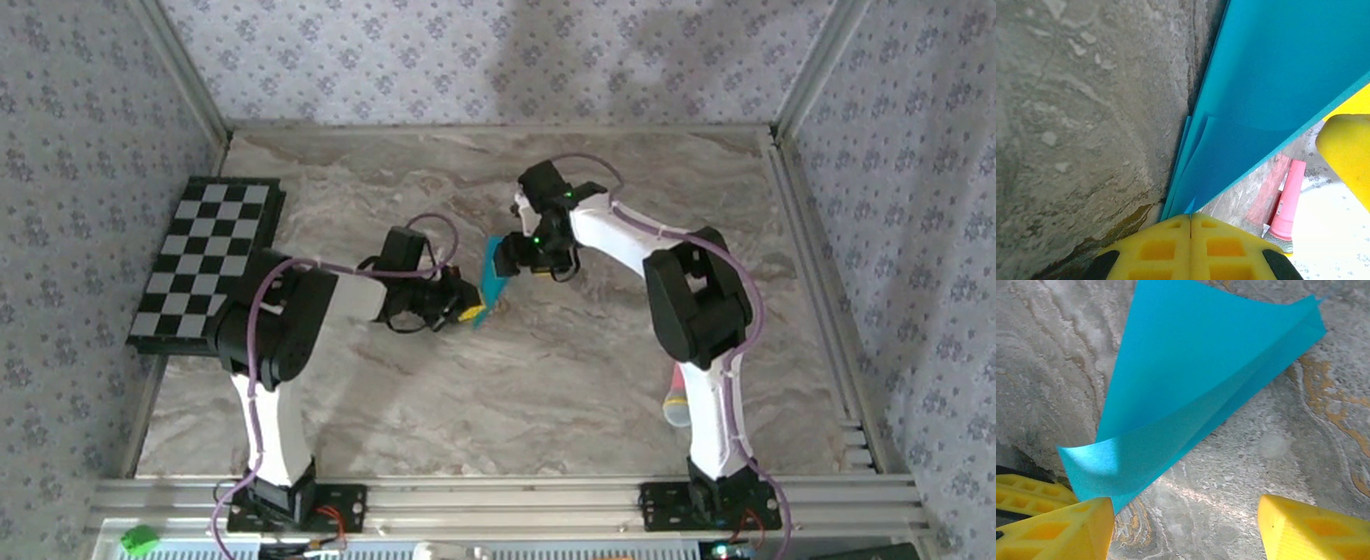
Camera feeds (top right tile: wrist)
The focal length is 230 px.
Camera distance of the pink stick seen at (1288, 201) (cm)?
37.8cm.
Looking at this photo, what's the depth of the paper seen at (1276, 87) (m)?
0.065m.
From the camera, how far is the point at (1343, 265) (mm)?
603mm.
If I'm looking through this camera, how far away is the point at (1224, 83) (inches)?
3.0in.
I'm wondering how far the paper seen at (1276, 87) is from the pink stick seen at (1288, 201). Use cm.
36.4cm.
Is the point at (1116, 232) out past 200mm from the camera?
No.
